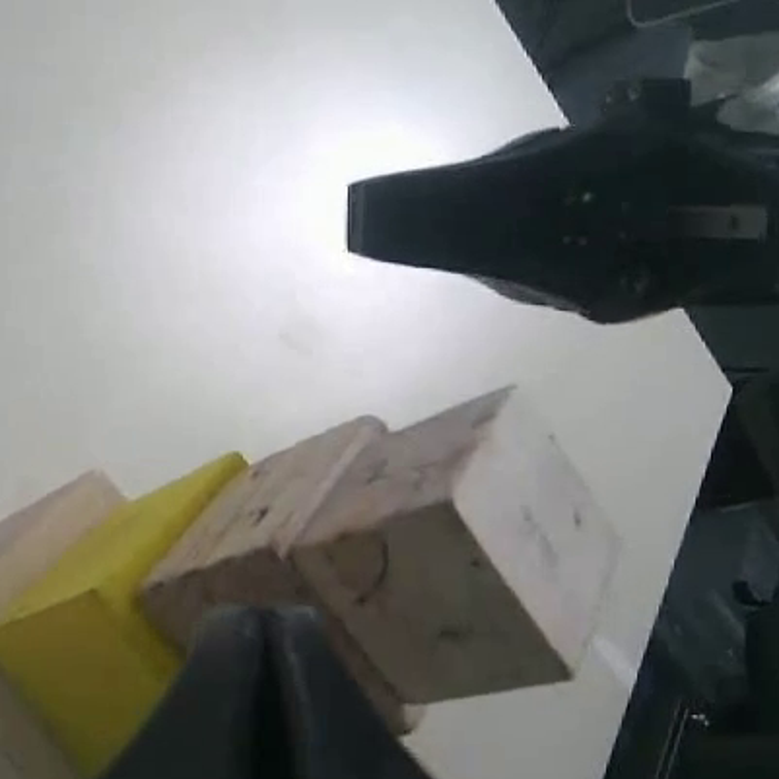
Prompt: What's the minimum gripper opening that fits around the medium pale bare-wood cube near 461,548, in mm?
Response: 52 millimeters

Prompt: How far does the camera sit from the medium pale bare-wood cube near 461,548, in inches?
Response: 6.3 inches

